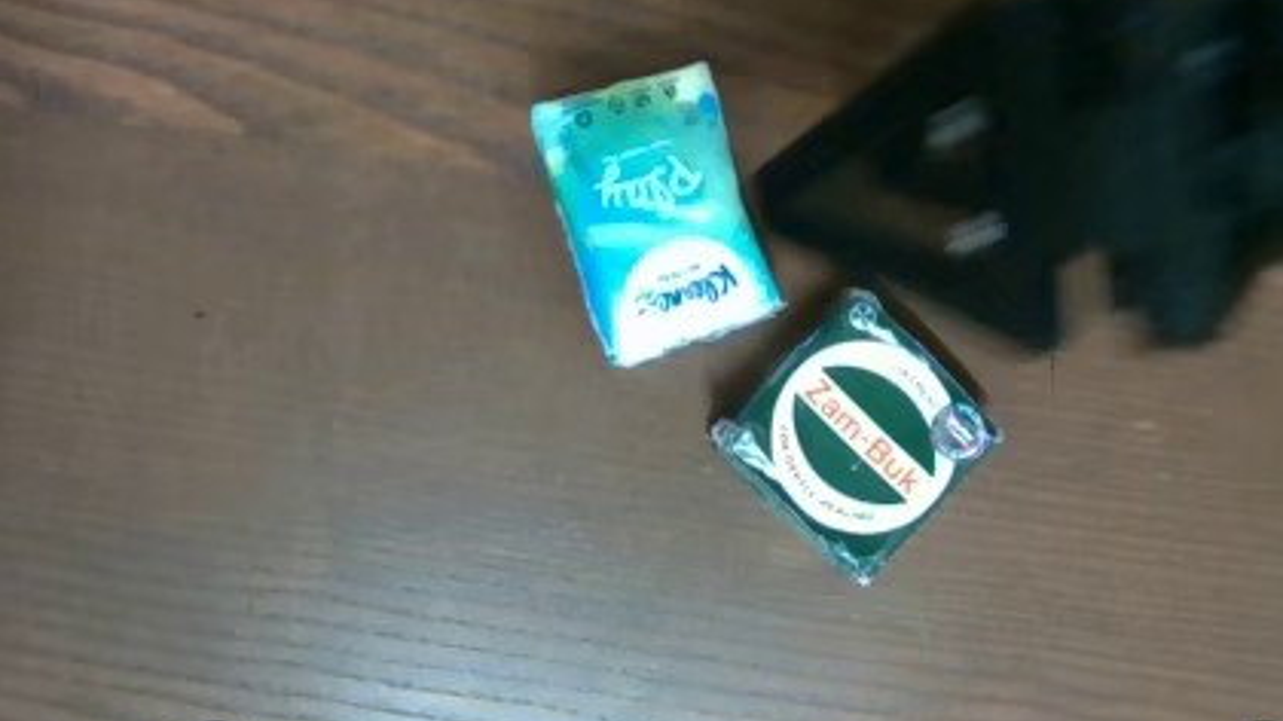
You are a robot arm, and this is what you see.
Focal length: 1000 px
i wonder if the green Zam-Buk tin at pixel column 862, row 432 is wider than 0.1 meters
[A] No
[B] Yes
[A] No

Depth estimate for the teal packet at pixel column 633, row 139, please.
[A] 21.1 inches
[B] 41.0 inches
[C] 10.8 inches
[C] 10.8 inches

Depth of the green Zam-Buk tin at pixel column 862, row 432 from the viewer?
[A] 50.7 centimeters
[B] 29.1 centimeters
[B] 29.1 centimeters

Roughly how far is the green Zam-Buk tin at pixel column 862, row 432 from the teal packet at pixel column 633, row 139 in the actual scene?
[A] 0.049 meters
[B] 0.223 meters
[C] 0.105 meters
[C] 0.105 meters

